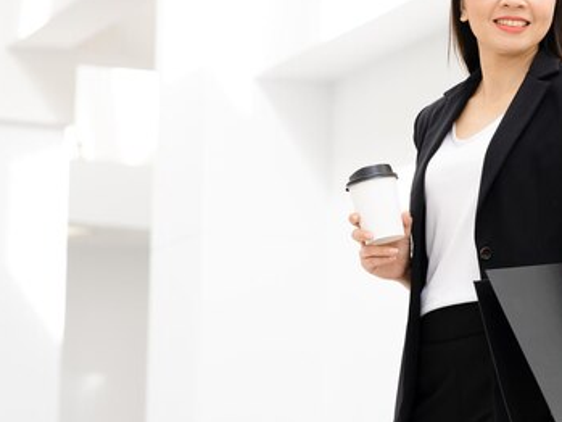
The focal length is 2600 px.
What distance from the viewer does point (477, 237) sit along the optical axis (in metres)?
3.78

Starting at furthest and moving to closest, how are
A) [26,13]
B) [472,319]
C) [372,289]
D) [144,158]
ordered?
[144,158] > [26,13] > [372,289] > [472,319]

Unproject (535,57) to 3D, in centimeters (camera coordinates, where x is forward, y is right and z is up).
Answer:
(397, 39, 23)

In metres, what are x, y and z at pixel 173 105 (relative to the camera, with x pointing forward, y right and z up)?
(9.99, -0.41, 0.41)

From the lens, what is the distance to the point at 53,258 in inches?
535

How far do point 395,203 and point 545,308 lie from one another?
0.42 m

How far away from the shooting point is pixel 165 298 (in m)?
9.88

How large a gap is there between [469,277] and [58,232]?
32.2 ft

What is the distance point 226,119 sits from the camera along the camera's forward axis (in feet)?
31.7

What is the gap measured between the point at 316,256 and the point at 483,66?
5698 mm

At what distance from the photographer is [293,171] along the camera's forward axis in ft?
32.1

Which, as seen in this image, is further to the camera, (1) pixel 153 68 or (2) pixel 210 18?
(1) pixel 153 68

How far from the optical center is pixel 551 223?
12.4ft

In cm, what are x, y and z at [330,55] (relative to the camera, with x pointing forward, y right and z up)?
(939, 18, 56)

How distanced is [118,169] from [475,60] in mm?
16744

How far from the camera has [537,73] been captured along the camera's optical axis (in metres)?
3.88

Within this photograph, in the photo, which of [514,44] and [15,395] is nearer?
[514,44]

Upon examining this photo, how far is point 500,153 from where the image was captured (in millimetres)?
3796

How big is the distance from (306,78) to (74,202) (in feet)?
35.8

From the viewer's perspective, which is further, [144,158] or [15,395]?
[144,158]

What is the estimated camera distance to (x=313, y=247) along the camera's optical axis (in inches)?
384

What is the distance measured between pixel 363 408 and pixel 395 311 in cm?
45

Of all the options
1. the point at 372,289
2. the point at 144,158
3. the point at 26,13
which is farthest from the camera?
the point at 144,158
